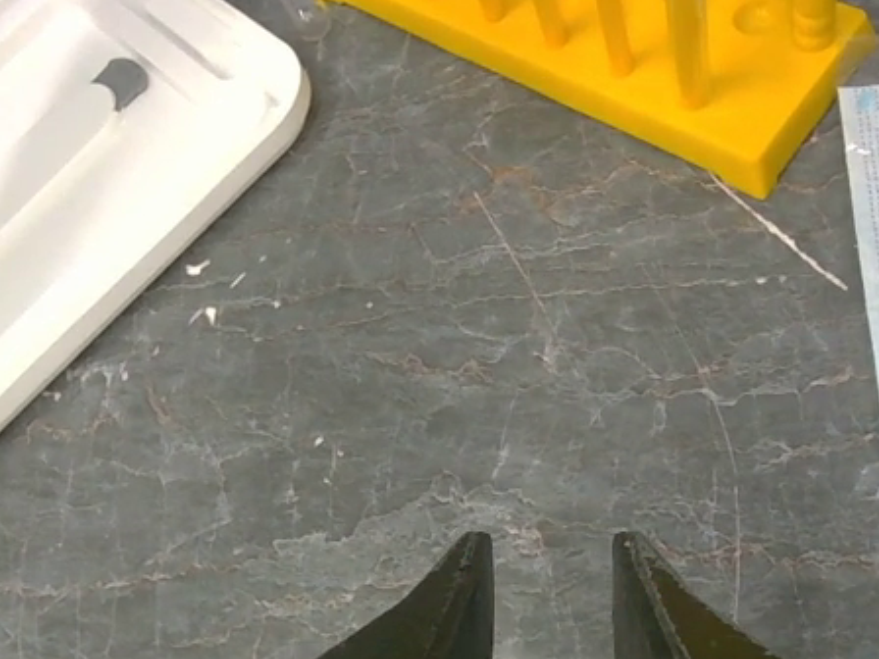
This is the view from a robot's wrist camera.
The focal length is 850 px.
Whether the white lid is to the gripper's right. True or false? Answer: False.
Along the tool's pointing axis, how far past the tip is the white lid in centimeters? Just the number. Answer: 25.9
